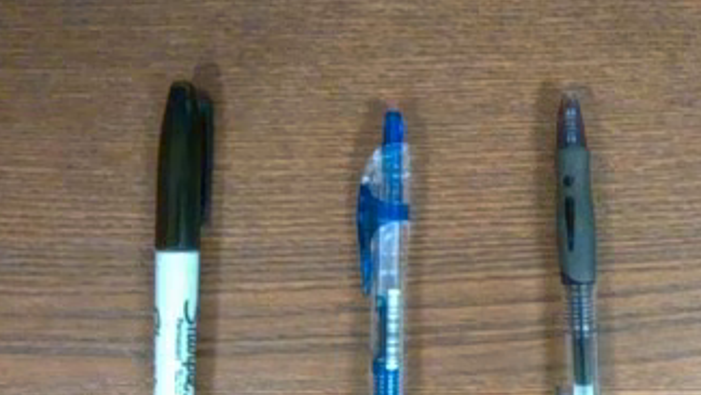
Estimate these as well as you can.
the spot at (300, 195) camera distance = 223 mm
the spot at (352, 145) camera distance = 221 mm
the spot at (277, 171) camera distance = 225 mm
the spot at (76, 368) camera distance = 234 mm
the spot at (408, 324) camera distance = 215 mm
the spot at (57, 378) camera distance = 235 mm
